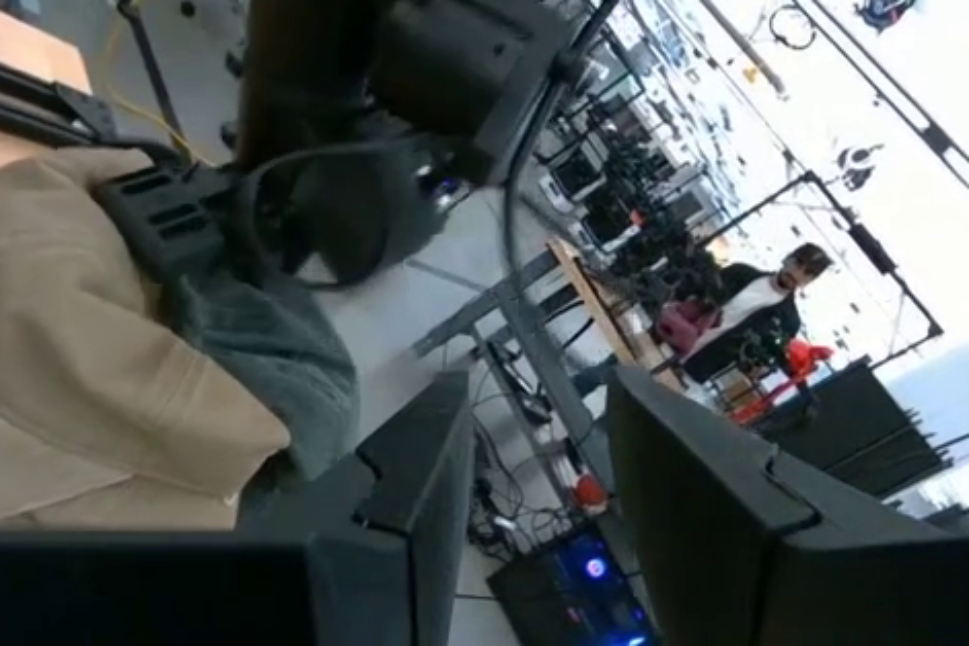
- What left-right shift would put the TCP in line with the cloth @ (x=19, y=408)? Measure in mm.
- 167 mm to the left to line up with the cloth @ (x=19, y=408).
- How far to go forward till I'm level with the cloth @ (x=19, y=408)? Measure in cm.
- Still 10.1 cm.
